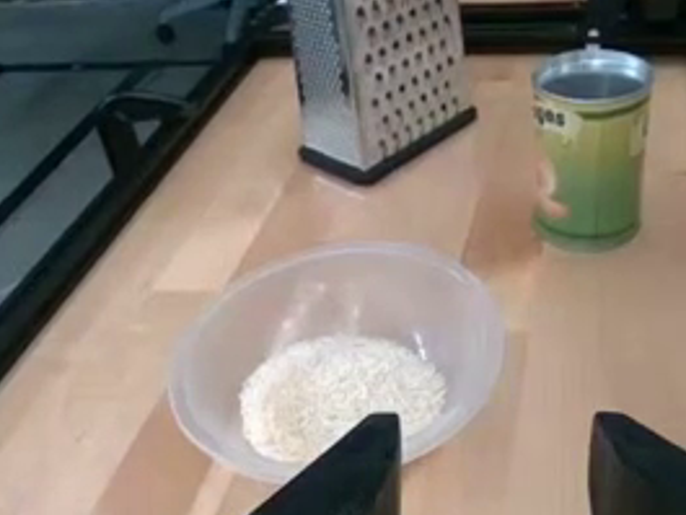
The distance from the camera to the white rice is 41.7 centimetres.
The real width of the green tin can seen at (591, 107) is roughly 5.6 centimetres.
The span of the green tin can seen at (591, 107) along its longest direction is 11.7 centimetres.
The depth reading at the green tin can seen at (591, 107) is 44.8 centimetres.
